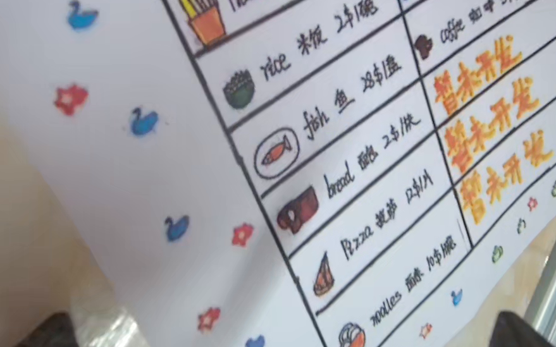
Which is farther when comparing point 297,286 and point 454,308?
point 454,308

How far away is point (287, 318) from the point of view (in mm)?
139

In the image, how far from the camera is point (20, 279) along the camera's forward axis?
99mm

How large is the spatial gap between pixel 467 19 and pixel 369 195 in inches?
2.79

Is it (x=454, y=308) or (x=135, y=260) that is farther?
(x=454, y=308)

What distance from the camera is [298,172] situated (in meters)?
0.128

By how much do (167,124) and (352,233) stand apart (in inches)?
2.80

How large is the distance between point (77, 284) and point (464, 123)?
13.6 cm

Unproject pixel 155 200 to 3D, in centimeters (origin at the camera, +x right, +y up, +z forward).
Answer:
(-3.0, -0.5, 10.9)

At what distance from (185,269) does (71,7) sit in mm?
67

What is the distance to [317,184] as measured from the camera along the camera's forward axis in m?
0.133

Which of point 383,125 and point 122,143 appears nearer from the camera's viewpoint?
point 122,143

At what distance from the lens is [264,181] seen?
0.123 metres

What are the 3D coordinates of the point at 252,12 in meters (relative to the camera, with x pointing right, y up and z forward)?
(-0.007, 0.040, 0.108)

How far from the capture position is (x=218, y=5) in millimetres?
103

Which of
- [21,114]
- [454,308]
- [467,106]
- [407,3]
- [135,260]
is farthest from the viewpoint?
[454,308]

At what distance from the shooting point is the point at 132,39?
9.6cm

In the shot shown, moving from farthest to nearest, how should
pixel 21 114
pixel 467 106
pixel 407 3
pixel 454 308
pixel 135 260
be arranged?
1. pixel 454 308
2. pixel 467 106
3. pixel 407 3
4. pixel 135 260
5. pixel 21 114

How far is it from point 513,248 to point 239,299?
0.133 metres

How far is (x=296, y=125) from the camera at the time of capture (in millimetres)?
124

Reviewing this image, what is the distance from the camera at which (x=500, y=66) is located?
16.3 centimetres

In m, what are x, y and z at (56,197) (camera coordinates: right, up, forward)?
(-0.049, -0.004, 0.098)

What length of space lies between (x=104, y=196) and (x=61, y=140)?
16 millimetres
